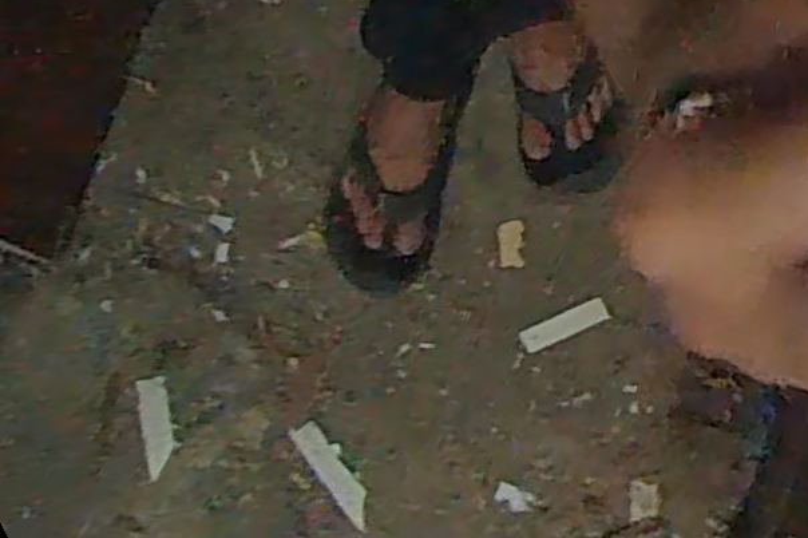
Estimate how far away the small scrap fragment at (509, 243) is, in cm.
93.1
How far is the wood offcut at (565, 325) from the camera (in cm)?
91.5
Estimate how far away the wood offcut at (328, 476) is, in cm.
87.1
